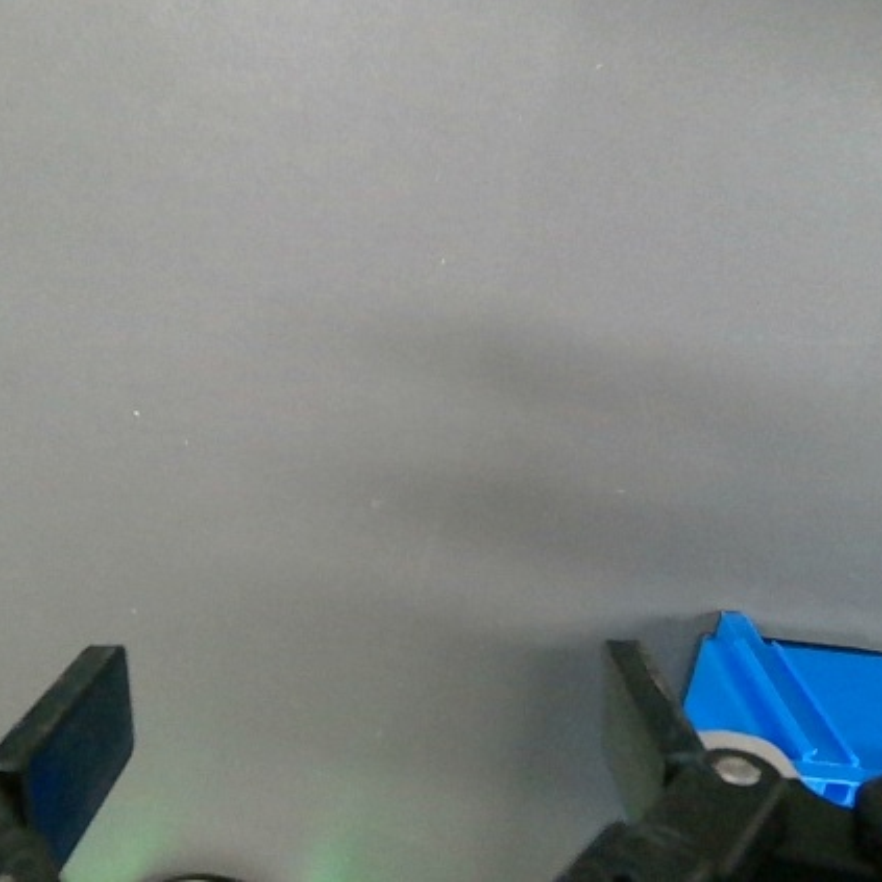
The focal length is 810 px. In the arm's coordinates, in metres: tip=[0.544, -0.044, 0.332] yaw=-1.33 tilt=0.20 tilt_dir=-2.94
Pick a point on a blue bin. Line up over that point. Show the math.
Blue bin: at (855, 716)
Spot straight below the gripper: (405, 335)
Gap right in the picture ≈ 0.260 m
Gap up in the picture ≈ -0.214 m
Picture right, in the arm's axes = (cos(yaw), sin(yaw)) = (cos(-1.33), sin(-1.33)) = (0.238, -0.971)
Picture up, in the arm's axes = (-sin(yaw), cos(yaw)) = (0.971, 0.238)
Move = gap right · picture right + gap up · picture up = 0.260 · (0.238, -0.971) + (-0.214) · (0.971, 0.238) = (-0.146, -0.303) m
Goal = tip + move = (0.544, -0.044) + (-0.146, -0.303) = (0.398, -0.347) m
Distance to move = √((-0.146)² + (-0.303)²) = 0.336 m
Lined up before moving (within 0.02 m)? 0.336 ≥ 0.02, so no
